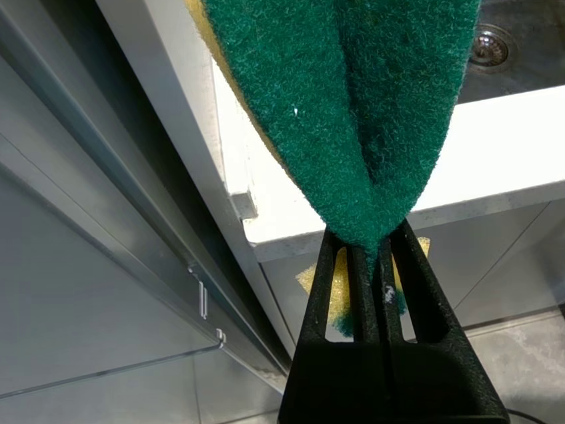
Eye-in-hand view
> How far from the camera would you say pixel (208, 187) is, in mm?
About 315 mm.
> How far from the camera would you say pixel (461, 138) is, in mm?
About 366 mm.
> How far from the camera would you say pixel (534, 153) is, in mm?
About 351 mm.
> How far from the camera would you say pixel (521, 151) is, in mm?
About 353 mm.
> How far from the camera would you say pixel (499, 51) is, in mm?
About 743 mm.
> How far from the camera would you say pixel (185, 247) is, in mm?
About 331 mm.
